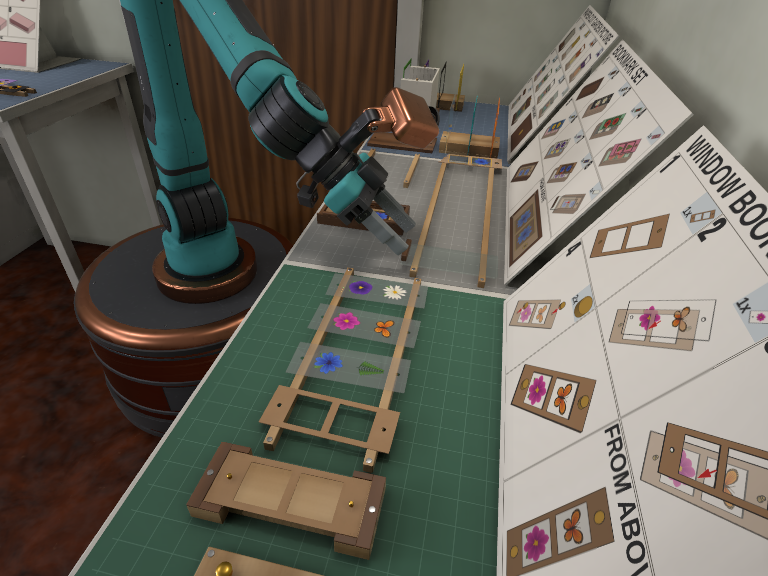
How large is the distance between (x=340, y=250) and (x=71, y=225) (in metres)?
1.93

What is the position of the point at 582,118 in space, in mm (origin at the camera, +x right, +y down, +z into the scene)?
(328, -280, 793)

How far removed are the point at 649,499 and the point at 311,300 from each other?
0.46 meters

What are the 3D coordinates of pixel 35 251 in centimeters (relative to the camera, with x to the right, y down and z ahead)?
(-153.9, -16.1, 211.5)

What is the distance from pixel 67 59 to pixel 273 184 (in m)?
0.78

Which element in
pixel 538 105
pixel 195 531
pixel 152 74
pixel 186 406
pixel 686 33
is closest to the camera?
pixel 195 531

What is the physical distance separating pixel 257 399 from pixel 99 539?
180mm

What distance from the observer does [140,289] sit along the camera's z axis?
123.2cm

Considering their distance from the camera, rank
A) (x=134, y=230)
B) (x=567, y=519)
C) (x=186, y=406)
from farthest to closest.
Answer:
(x=134, y=230), (x=186, y=406), (x=567, y=519)

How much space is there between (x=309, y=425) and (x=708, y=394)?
1.149 ft

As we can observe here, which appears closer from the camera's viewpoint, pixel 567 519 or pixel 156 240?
pixel 567 519

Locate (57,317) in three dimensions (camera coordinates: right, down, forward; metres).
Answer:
(-1.215, 0.110, 1.783)

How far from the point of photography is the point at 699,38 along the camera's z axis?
26.42 inches

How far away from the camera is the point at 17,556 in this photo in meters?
1.13

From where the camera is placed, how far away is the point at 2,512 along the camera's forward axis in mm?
1207

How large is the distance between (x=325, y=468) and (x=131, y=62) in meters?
1.70

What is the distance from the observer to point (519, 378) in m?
0.52

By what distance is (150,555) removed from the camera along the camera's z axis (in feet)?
1.28

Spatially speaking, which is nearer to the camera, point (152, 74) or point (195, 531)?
point (195, 531)

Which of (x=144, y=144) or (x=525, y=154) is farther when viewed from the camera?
(x=144, y=144)

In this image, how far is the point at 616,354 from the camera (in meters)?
0.41

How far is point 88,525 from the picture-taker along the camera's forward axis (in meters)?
1.19

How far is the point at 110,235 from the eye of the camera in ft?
6.98
